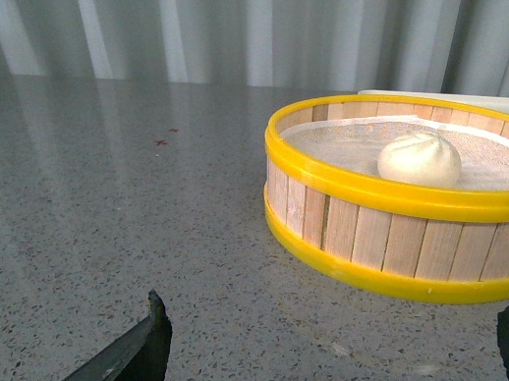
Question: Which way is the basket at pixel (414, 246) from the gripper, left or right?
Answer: right

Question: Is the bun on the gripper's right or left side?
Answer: right

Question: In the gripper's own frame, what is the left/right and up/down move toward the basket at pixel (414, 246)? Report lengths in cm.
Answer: right 5.3 cm, then down 3.5 cm

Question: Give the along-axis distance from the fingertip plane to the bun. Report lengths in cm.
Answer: 17.8 cm

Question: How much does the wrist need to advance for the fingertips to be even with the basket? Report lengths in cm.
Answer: 9.7 cm

